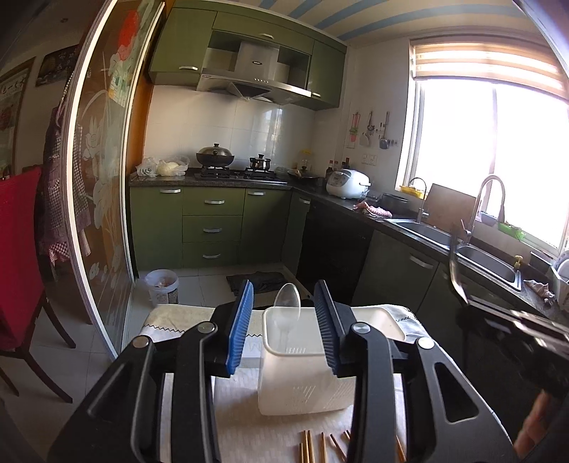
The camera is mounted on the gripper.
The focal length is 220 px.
The picture puts the point at (360, 75) at a depth of 1.63 m.
The nearer to the camera, of the point at (397, 210) and the point at (183, 95), is the point at (397, 210).
The point at (443, 278) appears at a camera distance of 0.70 m.
The picture puts the point at (354, 179) at a depth of 1.48 m.
Comparing the point at (269, 277) and the point at (184, 292), the smaller distance from the camera belongs to the point at (184, 292).
